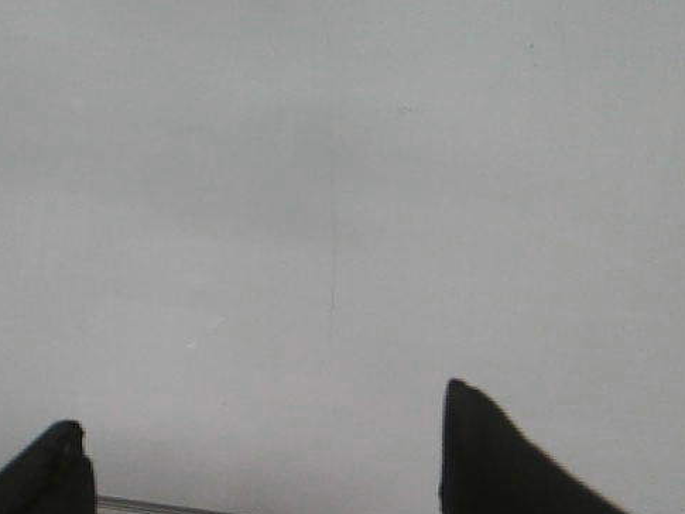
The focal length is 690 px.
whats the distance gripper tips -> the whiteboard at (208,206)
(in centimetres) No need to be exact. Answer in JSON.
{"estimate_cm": 23}
